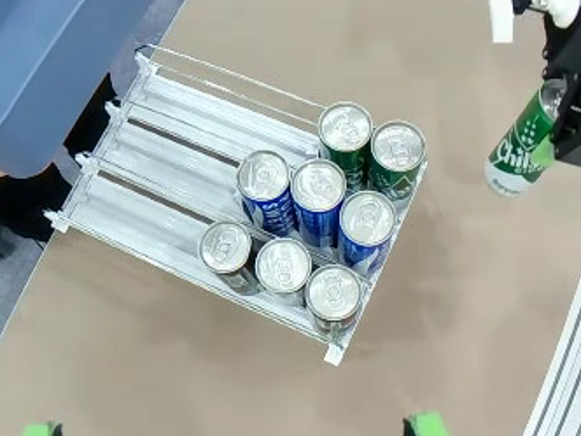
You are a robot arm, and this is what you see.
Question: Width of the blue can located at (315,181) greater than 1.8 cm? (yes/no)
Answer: yes

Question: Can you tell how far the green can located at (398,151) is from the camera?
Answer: 57.1 cm

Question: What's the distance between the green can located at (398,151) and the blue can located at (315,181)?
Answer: 8.3 cm

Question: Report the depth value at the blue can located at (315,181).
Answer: 57.4 cm

